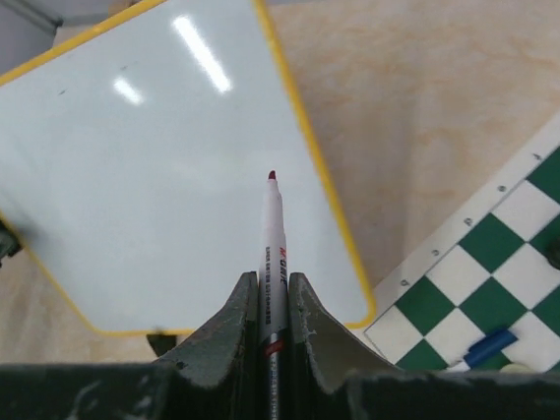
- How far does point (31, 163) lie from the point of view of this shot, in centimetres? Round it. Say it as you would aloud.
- thirty-seven centimetres
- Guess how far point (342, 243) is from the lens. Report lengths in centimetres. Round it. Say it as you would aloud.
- thirty-one centimetres
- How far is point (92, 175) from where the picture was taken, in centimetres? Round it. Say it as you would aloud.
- thirty-six centimetres
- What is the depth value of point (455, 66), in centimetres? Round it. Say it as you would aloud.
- thirty-nine centimetres
